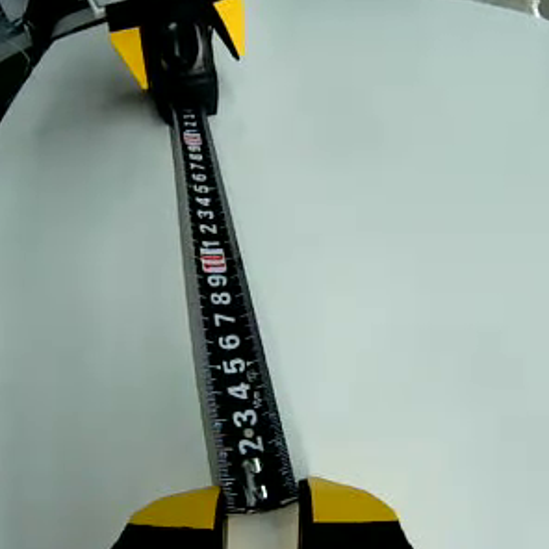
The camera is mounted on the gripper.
Q1. distance from camera to the tape measure (cm)? Tell me briefly.
A1. About 11.5 centimetres.

Q2. Ignore everything else; how wide is the tape measure (cm)? Tell me briefly.
A2. Roughly 2.4 centimetres.

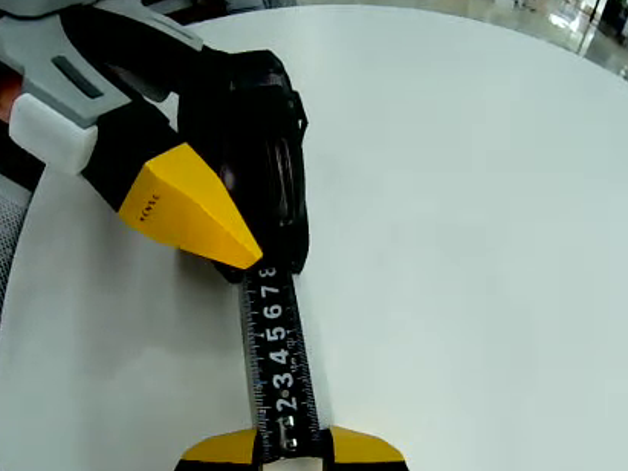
Q3. distance from camera to the tape measure (cm)? Tell me briefly.
A3. About 11.5 centimetres.

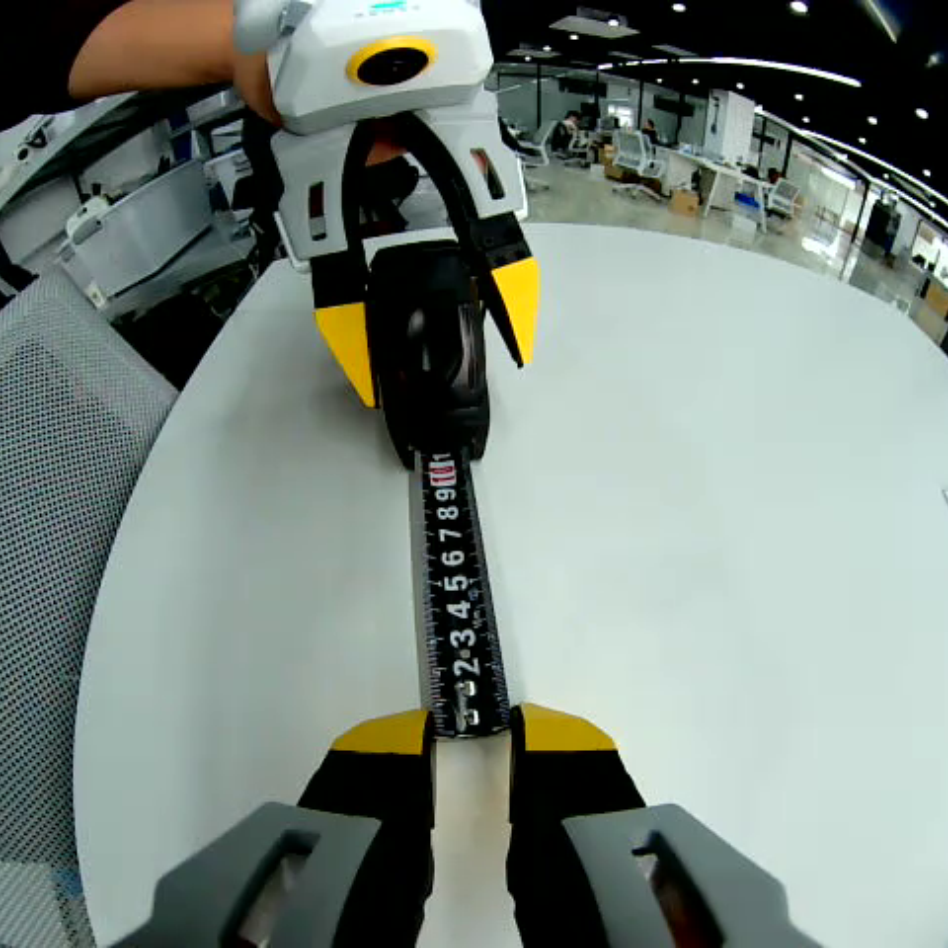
Q4. distance from camera to the tape measure (cm)? Tell me briefly.
A4. About 11.7 centimetres.

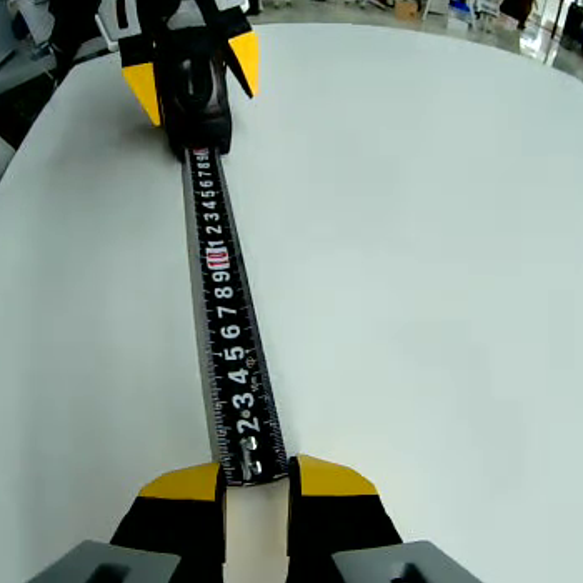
Q5. distance from camera to the tape measure (cm)? Tell me briefly.
A5. About 12.5 centimetres.

